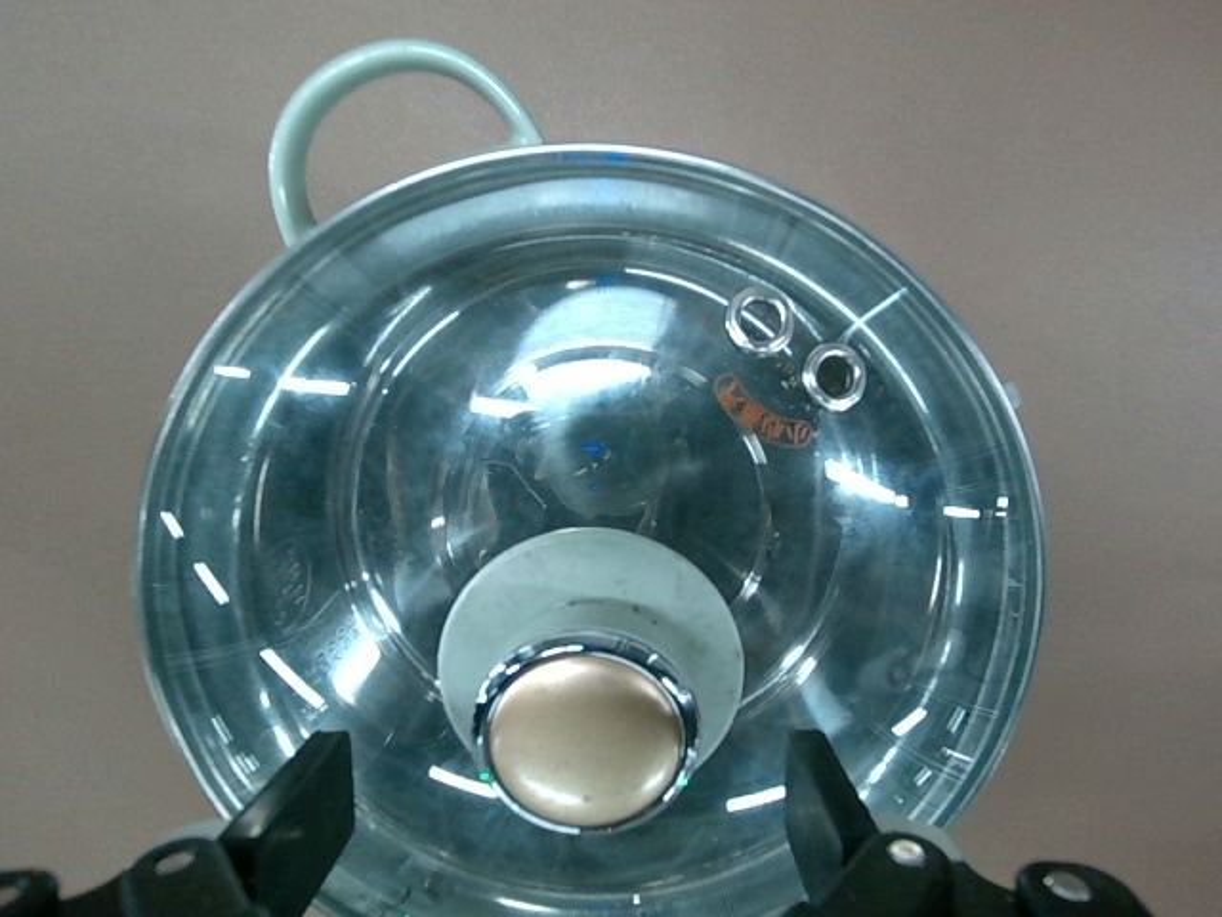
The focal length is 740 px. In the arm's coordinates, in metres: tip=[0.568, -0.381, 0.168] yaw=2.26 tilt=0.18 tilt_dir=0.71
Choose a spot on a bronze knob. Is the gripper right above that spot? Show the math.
Bronze knob: pixel (583, 740)
Where the gripper would land: (570, 746)
Gap right in the image ≈ 0.004 m
Gap up in the image ≈ 0.015 m
Image right, in the arm's axes = (cos(yaw), sin(yaw)) = (cos(2.26), sin(2.26)) = (-0.636, 0.772)
Image up, in the arm's axes = (-sin(yaw), cos(yaw)) = (-0.772, -0.636)
Move = gap right · image right + gap up · image up = 0.004 · (-0.636, 0.772) + 0.015 · (-0.772, -0.636) = (-0.014, -0.006) m
New position = tip + move = (0.568, -0.381) + (-0.014, -0.006) = (0.554, -0.387) m
Length of the move = √((-0.014)² + (-0.006)²) = 0.015 m
Lined up (within 0.02 m)? 0.015 < 0.02, so yes
